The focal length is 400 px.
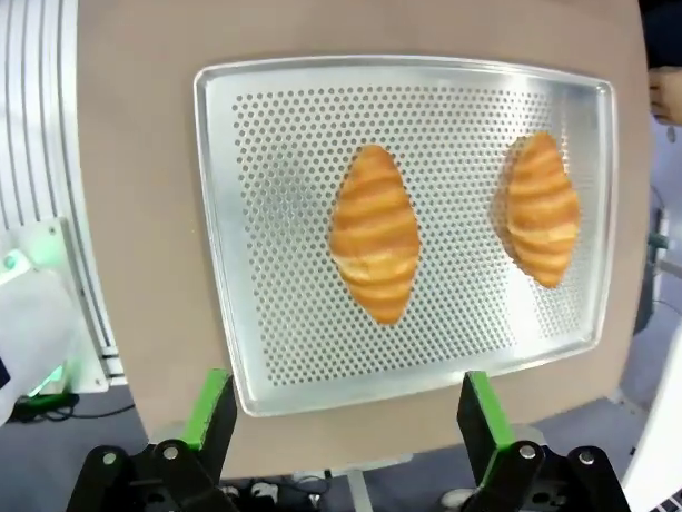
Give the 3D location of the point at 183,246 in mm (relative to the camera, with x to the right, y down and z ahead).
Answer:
(-132, -8, 320)

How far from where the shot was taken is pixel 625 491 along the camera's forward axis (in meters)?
0.557

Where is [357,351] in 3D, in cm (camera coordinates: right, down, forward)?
(1.5, 8.8, 36.8)

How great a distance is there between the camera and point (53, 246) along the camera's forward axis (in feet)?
1.361

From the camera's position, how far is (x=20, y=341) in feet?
1.093

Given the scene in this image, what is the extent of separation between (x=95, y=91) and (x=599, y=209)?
504 millimetres

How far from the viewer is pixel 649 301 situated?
1028 millimetres

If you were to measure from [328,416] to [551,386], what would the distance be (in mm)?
271

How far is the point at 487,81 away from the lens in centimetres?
32.2

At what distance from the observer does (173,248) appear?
31.9 centimetres

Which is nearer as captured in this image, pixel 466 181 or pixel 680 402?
pixel 466 181

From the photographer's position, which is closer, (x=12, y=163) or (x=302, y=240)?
(x=302, y=240)

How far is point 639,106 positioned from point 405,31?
29.5 cm

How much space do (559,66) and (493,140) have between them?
0.116 meters

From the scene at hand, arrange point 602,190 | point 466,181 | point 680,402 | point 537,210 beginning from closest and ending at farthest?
point 537,210 → point 466,181 → point 602,190 → point 680,402

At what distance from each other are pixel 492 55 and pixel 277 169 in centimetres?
22.0

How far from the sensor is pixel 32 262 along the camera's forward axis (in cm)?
40.7

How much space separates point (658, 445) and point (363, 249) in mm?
737

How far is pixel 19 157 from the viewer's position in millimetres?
387

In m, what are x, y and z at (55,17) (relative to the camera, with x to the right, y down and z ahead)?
(-0.363, -0.304, 0.350)

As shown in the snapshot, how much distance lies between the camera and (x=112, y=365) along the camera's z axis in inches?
18.76

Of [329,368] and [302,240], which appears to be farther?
[329,368]

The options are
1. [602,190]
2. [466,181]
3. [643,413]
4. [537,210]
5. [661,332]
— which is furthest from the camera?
[661,332]
